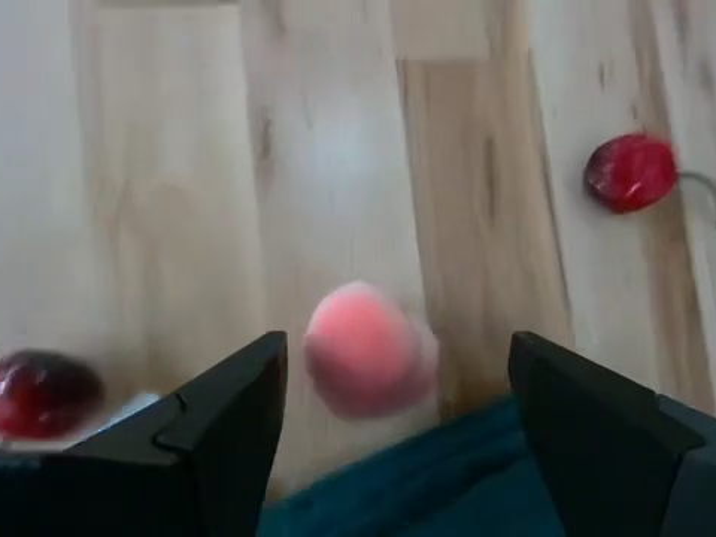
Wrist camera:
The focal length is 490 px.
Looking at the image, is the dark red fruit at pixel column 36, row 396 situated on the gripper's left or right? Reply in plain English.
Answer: Left.
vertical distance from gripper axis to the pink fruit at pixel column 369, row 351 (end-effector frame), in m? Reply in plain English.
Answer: Should be 0.002 m up.
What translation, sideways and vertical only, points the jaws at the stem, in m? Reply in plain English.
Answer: About 0.103 m right and 0.027 m up.
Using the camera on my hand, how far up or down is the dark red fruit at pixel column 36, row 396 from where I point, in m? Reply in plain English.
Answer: Just 0.006 m down.
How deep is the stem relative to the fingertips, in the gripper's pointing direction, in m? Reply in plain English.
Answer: 0.058 m ahead.
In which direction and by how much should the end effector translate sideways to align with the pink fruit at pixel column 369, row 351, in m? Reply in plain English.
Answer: 0.009 m left, approximately.
